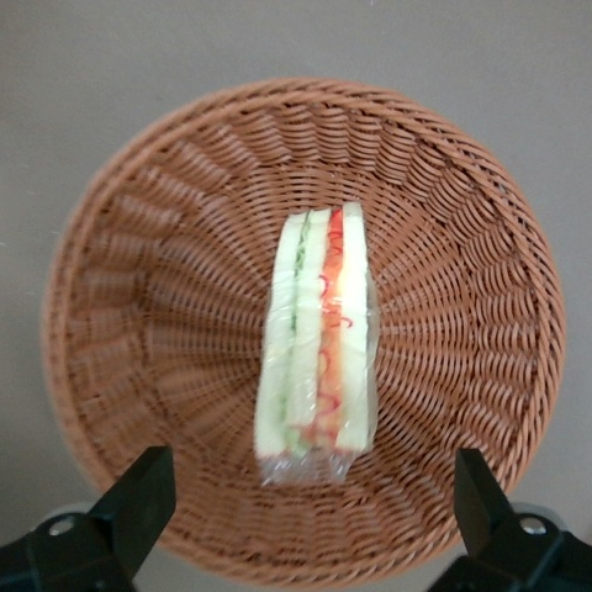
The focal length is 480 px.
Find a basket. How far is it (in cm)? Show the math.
Position in the image: (487, 247)
Edge pixels: (77, 210), (532, 455)
Apparent size = sqrt((532 - 77)^2 + (455 - 210)^2) = 517 px
Real size: about 28.8 cm
Distance from the camera = focal length * real size / apparent size = 480 * 28.8 / 517 = 26.7 cm
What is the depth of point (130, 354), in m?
0.304
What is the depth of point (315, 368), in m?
0.214
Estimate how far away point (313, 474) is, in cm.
31.7
